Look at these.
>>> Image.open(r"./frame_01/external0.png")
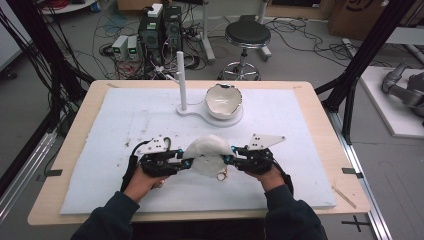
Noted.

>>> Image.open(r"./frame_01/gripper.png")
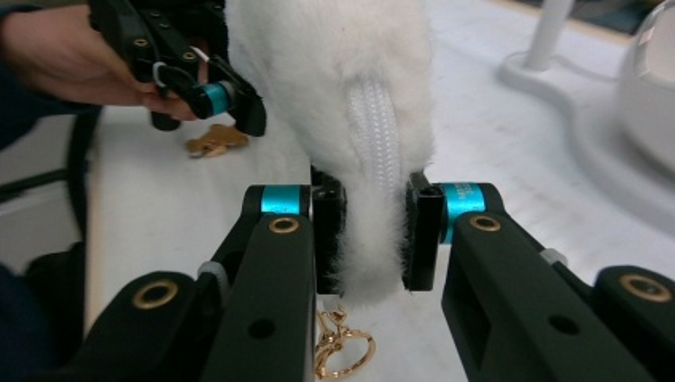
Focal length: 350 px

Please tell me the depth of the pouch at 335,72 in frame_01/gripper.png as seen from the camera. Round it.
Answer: 9 centimetres
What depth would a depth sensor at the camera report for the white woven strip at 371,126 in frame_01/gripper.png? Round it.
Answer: 9 centimetres
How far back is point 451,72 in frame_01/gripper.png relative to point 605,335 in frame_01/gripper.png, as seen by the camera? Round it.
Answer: 30 centimetres
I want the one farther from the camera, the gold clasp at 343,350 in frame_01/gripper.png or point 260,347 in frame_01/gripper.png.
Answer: The gold clasp at 343,350 in frame_01/gripper.png
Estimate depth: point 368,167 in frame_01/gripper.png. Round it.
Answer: 10 centimetres
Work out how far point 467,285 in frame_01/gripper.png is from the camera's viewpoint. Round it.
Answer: 7 centimetres
